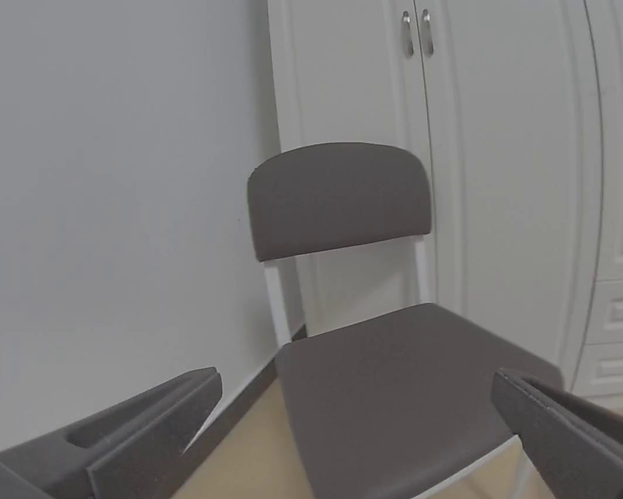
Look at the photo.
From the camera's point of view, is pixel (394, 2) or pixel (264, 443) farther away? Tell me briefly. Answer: That would be pixel (264, 443).
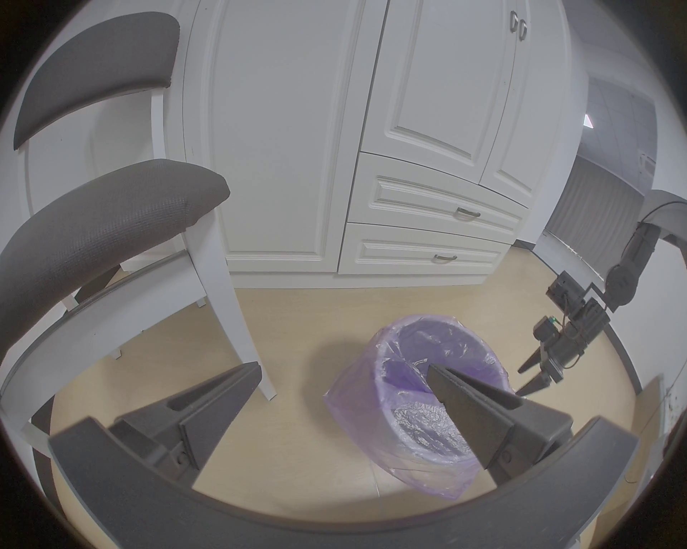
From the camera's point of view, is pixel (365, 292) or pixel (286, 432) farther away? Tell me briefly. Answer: That would be pixel (365, 292).
